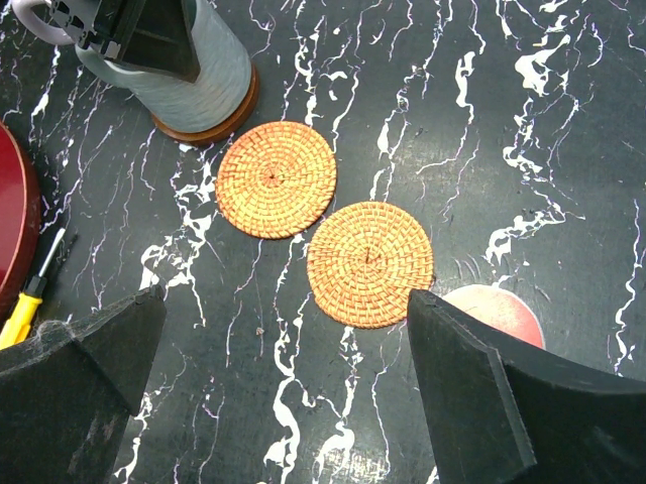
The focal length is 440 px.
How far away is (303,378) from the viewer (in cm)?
33.1

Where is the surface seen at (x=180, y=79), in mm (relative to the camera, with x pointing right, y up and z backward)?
(-106, 120, -319)

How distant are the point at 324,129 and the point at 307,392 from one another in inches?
8.63

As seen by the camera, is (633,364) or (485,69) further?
(485,69)

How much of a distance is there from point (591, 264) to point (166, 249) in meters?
0.336

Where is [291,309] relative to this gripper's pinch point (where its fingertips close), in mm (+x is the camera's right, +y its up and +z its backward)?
(-12, -34, -198)

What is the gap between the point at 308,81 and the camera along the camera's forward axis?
0.399 m

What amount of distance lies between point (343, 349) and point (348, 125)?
0.617 ft

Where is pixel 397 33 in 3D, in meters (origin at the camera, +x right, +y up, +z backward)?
(0.066, 0.186, -0.394)

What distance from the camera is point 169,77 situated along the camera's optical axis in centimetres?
31.9

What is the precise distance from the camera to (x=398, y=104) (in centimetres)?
37.6

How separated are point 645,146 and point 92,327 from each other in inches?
14.95

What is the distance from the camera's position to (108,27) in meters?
0.236

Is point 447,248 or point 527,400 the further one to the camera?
point 447,248

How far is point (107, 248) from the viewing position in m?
0.395

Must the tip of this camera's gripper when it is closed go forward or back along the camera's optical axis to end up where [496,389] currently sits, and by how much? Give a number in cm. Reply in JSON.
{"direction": "back", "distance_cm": 6.6}

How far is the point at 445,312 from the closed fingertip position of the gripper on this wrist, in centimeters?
5.6

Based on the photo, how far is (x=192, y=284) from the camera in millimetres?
369

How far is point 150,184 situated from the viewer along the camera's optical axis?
403 millimetres

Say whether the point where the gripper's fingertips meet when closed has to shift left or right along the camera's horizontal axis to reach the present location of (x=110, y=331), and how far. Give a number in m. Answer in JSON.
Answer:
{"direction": "left", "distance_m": 0.039}

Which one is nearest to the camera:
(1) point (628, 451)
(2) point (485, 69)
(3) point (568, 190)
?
(1) point (628, 451)

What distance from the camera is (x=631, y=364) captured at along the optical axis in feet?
0.964

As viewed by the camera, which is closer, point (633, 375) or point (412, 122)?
point (633, 375)

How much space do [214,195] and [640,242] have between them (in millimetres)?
330

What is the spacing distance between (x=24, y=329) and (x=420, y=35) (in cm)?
44.1

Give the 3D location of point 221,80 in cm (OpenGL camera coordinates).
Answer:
(-8.4, 13.3, -35.6)

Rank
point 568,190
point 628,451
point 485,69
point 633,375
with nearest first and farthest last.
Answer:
point 628,451
point 633,375
point 568,190
point 485,69
